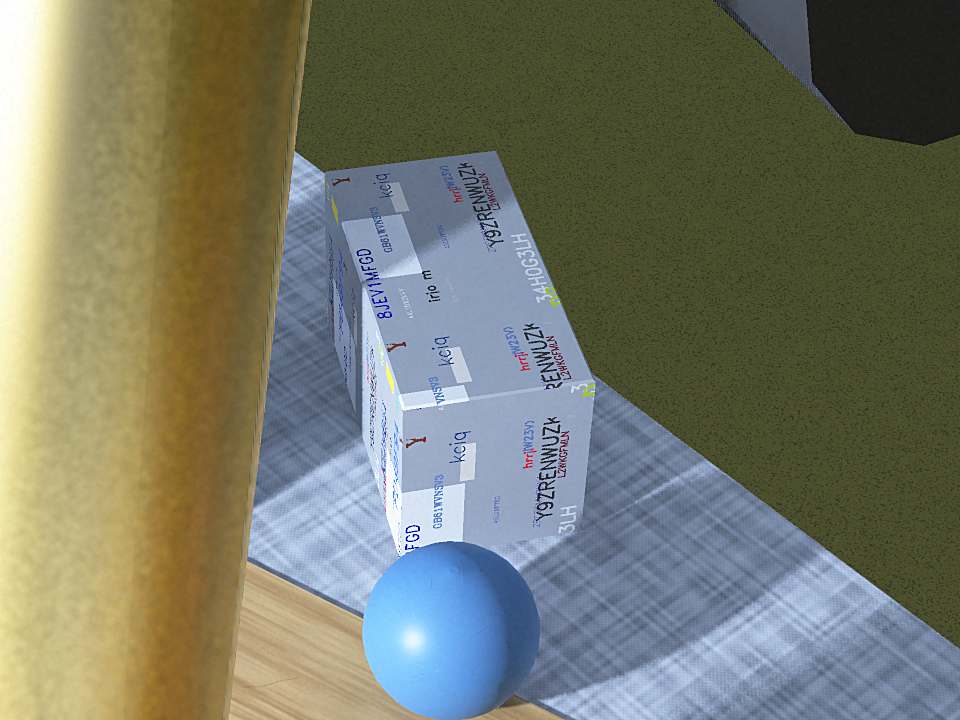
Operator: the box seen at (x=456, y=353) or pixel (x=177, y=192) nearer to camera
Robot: Should be pixel (x=177, y=192).
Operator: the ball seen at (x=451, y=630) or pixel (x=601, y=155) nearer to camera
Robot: Should be the ball seen at (x=451, y=630).
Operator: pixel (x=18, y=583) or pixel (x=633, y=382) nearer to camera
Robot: Should be pixel (x=18, y=583).
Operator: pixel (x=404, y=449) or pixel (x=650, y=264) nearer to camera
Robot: Should be pixel (x=404, y=449).
